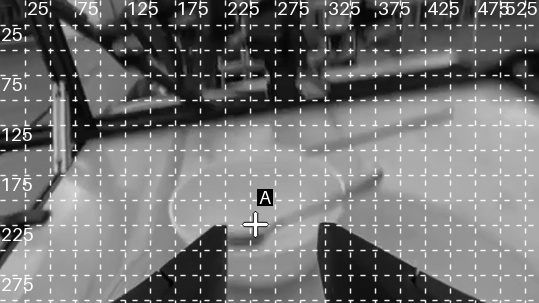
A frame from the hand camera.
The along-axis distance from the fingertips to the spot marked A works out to 23.9 centimeters.
